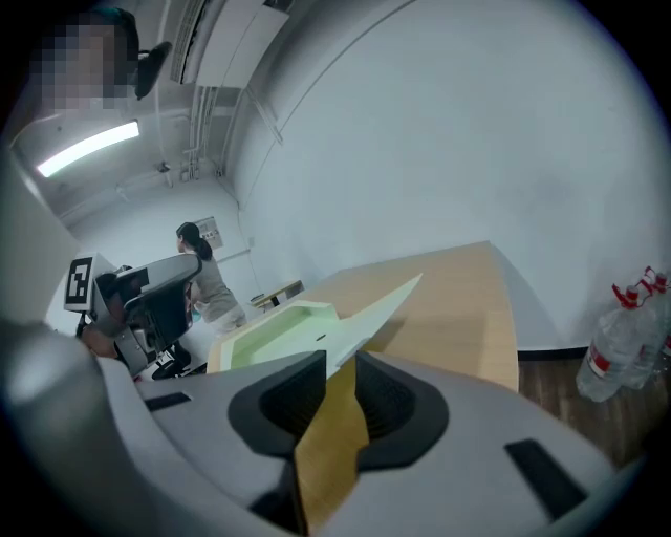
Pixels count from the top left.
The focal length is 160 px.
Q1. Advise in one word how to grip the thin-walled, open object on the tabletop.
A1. Gently

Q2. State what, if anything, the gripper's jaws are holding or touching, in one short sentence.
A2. The jaws are at the edge of a pale green, box-like object that looks like folded card.

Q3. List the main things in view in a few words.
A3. Table, pale green box, plastic bottles, people, gripper, ceiling light

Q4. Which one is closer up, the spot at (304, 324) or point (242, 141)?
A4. The spot at (304, 324)

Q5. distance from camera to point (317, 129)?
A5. 0.921 meters

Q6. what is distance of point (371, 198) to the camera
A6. 0.910 meters

